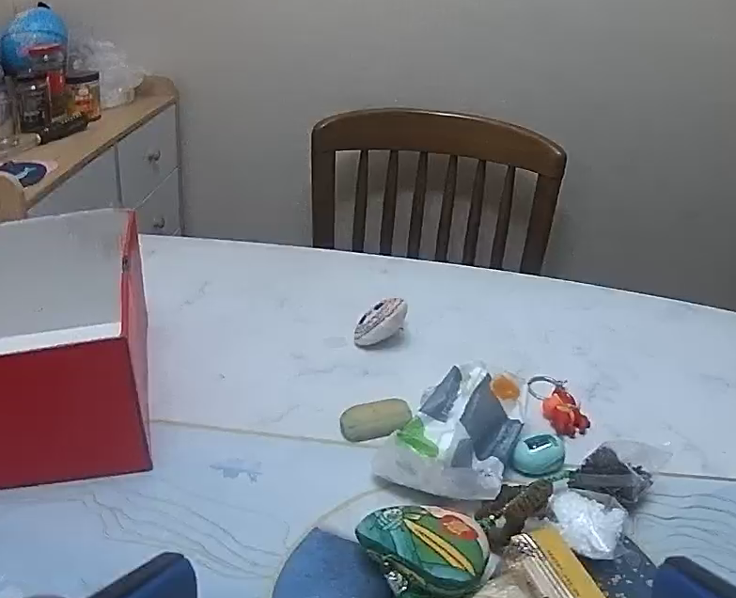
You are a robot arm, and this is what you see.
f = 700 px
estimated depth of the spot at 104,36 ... 4.3 feet
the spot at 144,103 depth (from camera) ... 4.2 feet
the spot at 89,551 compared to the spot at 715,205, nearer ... the spot at 89,551
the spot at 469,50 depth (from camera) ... 4.2 feet
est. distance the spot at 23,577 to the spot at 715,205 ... 4.7 feet
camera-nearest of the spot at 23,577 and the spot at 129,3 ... the spot at 23,577
